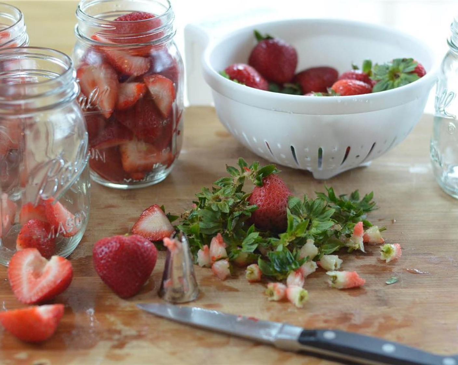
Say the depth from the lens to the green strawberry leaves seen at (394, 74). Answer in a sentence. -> The camera's distance to the green strawberry leaves seen at (394, 74) comes out to 28.4 in.
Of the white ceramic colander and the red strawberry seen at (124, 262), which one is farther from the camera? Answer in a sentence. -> Measured from the camera, the farther of the red strawberry seen at (124, 262) and the white ceramic colander is the white ceramic colander.
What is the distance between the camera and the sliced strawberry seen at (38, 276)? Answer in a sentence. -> In camera coordinates, the sliced strawberry seen at (38, 276) has a depth of 23.5 in.
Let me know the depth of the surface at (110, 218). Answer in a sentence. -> Along the camera's viewing axis, the surface at (110, 218) is 27.3 in out.
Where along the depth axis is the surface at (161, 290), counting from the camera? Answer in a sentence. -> In camera coordinates, the surface at (161, 290) has a depth of 24.0 in.
